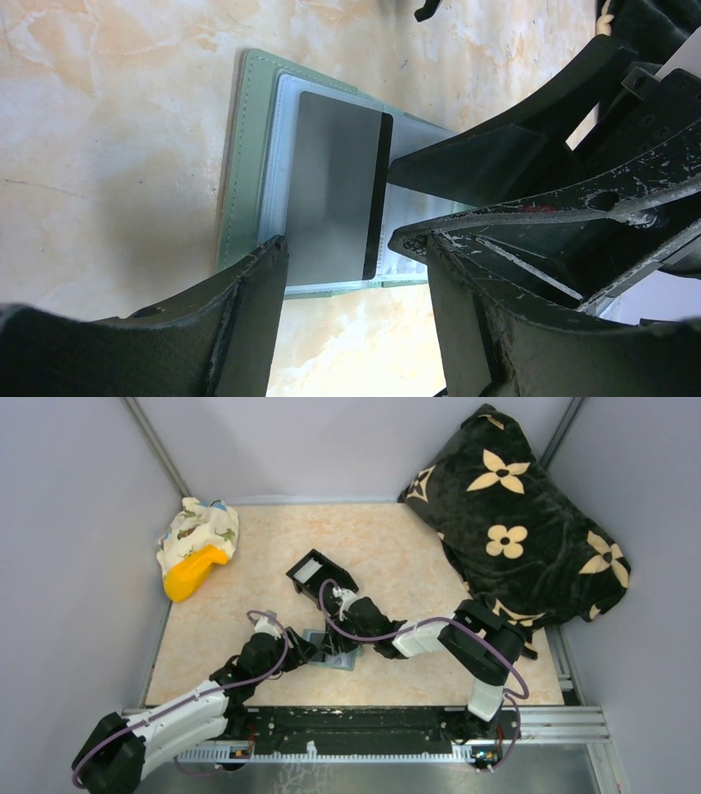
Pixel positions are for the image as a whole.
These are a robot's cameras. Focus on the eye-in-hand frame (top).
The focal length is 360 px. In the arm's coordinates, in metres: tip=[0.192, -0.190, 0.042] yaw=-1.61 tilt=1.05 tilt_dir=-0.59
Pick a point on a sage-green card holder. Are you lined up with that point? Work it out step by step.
Sage-green card holder: at (240, 157)
Going straight down, the gripper lands at: (311, 236)
Offset right in the image ~ -0.036 m
Offset up in the image ~ 0.037 m
Image right, in the arm's axes = (cos(yaw), sin(yaw)) = (cos(-1.61), sin(-1.61)) = (-0.039, -0.999)
Image up, in the arm's axes = (-sin(yaw), cos(yaw)) = (0.999, -0.039)
Move = offset right * image right + offset up * image up = -0.036 * (-0.039, -0.999) + 0.037 * (0.999, -0.039) = (0.038, 0.035) m
Goal = tip + move = (0.192, -0.190) + (0.038, 0.035) = (0.230, -0.155) m
Distance to move = sqrt(0.038**2 + 0.035**2) = 0.052 m
Lined up (within 0.02 m)? 0.052 >= 0.02, so no
